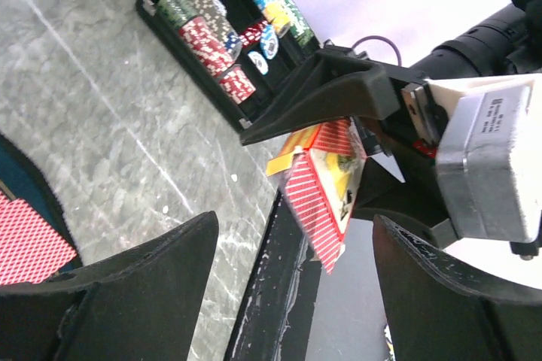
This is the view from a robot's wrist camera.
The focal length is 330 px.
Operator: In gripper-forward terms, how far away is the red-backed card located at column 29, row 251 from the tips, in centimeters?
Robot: 3.5 centimeters
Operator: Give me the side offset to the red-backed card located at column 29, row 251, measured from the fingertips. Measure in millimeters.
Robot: 214 millimeters left
